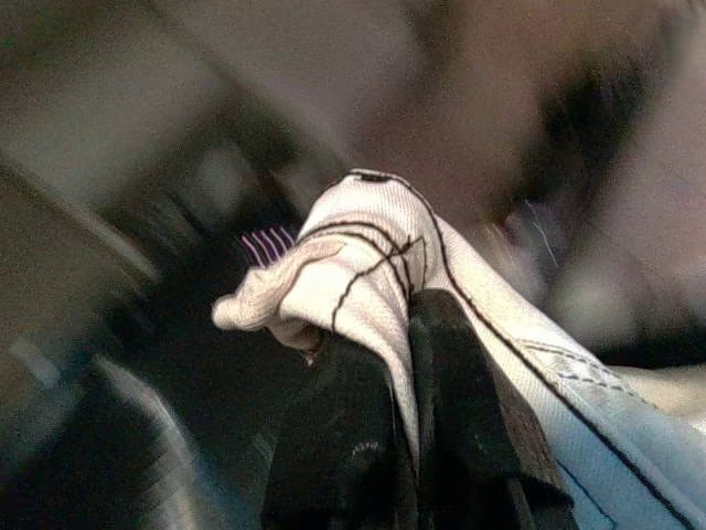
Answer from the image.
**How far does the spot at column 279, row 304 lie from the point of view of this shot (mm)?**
85 millimeters

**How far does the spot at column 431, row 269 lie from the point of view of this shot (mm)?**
105 millimeters

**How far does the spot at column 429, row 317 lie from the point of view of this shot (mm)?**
77 millimeters

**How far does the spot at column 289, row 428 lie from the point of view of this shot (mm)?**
62 millimeters

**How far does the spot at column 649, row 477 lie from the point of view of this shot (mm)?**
76 millimeters

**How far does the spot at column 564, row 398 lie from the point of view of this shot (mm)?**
91 millimeters

